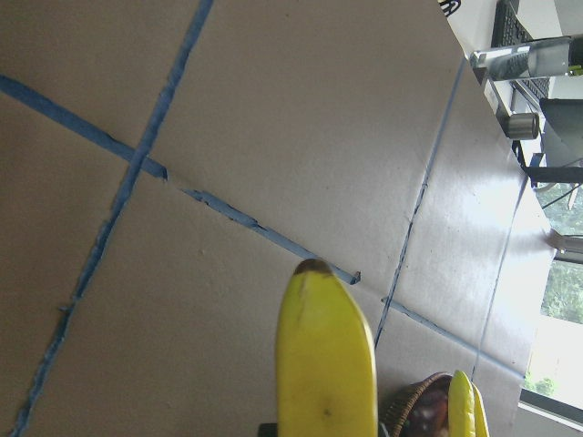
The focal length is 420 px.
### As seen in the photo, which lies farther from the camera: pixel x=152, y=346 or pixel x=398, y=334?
Pixel x=398, y=334

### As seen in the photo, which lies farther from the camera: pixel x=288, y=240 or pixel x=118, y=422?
Pixel x=288, y=240

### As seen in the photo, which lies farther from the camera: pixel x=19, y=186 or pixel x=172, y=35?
Pixel x=172, y=35

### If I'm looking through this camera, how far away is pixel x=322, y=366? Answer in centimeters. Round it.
13 centimeters

